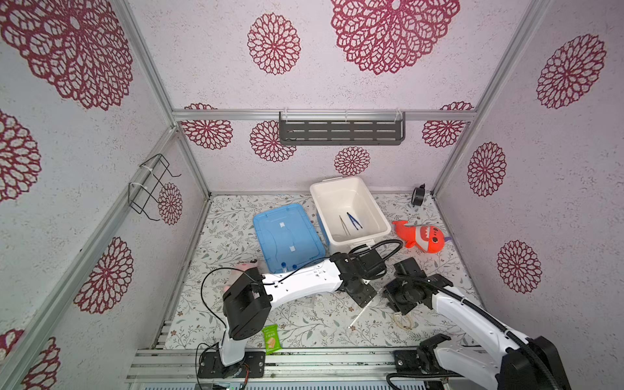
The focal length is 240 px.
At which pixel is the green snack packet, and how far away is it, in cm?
(272, 342), 79.1 cm
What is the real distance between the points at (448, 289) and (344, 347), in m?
0.410
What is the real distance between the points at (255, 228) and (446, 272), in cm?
81.7
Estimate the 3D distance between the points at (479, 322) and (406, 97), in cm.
79.0
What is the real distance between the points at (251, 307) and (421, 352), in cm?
52.5
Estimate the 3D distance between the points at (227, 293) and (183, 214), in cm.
71.2
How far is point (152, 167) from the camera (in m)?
0.805
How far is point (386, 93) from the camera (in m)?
0.908
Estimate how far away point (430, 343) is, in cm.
68.1
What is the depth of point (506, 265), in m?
0.845
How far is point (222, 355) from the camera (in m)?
0.611
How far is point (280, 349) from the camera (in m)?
0.783
